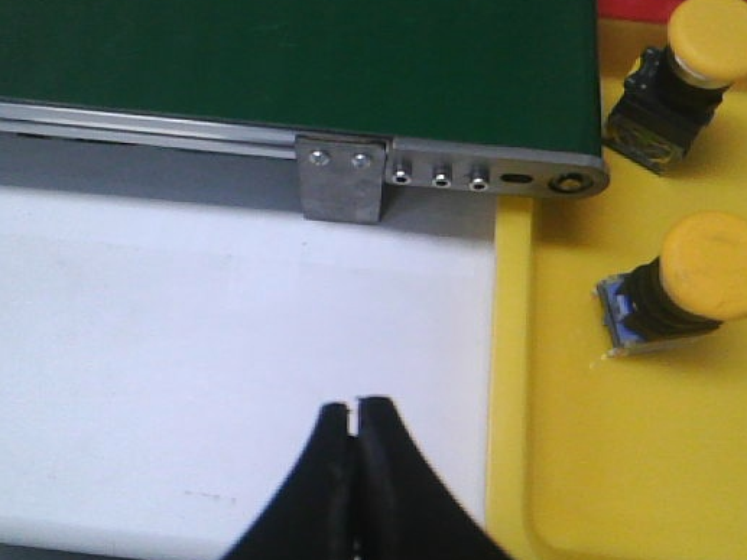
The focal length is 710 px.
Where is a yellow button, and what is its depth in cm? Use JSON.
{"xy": [720, 270], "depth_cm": 23.2}
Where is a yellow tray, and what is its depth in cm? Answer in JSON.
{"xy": [655, 477], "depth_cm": 28.1}
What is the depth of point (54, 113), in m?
0.257
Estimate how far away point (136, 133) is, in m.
0.260
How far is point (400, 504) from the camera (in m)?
0.082
